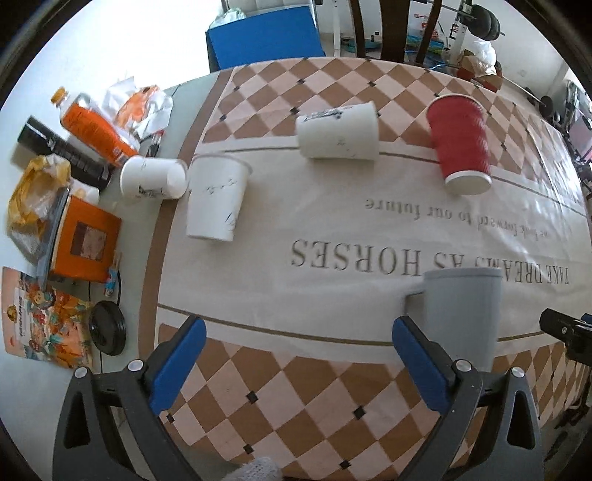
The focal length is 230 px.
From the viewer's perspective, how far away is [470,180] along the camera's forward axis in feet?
0.627

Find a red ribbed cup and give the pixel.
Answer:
(461,143)

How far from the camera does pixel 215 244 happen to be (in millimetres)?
267

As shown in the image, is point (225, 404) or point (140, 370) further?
point (225, 404)

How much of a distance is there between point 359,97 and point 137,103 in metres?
0.463

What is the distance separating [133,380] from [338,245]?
222 mm

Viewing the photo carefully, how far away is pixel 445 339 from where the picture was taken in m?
0.154

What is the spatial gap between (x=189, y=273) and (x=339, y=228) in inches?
7.53

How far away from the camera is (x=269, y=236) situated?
25.9cm

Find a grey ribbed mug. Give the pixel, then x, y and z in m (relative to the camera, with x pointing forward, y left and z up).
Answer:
(463, 315), at (0.146, -0.137, -0.053)

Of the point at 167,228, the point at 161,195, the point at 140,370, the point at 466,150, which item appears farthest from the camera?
the point at 167,228

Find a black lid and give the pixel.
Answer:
(107, 328)

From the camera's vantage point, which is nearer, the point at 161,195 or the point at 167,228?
the point at 161,195

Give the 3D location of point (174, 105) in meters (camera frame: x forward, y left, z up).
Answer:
(0.362, 0.266, 0.315)

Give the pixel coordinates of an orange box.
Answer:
(85, 241)

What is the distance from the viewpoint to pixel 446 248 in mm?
224

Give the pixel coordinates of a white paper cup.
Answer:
[339, 131]

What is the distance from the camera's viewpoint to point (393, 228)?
0.239 meters

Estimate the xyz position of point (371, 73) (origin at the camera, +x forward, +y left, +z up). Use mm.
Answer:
(302, -133, 321)

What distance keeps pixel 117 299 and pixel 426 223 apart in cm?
45.8

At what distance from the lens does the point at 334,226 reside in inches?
9.85

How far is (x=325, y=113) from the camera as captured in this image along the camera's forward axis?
0.218 m
